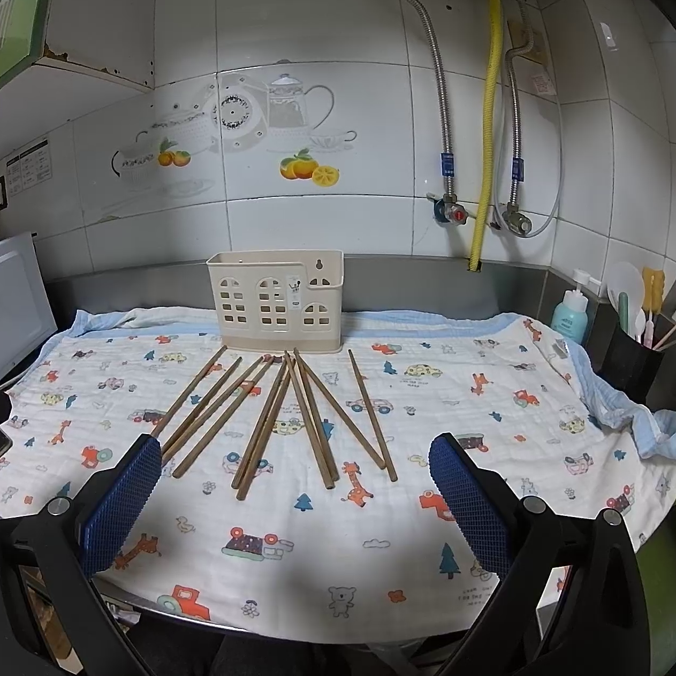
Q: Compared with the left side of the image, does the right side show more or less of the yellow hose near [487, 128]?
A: More
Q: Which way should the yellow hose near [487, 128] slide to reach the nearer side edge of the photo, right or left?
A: Right
